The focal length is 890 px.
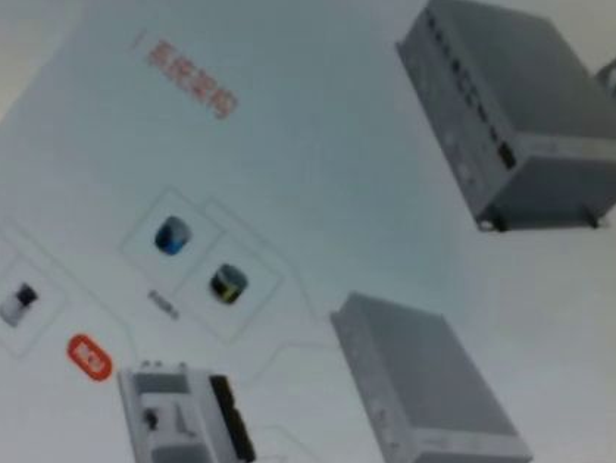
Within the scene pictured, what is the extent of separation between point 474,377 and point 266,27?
8.7 cm

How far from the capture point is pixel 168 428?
183 mm

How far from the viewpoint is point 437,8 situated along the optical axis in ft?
0.614

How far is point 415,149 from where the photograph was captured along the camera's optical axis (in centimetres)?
18.7

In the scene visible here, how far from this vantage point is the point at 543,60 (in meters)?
0.182

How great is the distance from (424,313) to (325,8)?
69 mm

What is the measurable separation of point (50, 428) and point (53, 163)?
5.9cm

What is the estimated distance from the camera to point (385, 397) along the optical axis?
17.7 cm

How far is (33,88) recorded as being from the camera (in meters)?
0.206

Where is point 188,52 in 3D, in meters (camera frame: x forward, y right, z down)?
(0.200, -0.026, -0.039)

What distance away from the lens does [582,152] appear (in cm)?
17.2

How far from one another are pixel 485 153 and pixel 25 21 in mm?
110

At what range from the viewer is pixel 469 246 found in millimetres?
181

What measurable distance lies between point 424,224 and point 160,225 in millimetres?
57

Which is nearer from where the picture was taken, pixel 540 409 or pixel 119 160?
pixel 540 409

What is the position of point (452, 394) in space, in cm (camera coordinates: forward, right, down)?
(17.5, 2.8, 3.2)

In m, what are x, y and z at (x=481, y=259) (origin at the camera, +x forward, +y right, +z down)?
(0.180, 0.035, 0.006)

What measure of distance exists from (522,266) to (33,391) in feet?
0.352

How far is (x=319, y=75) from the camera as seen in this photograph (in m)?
0.193
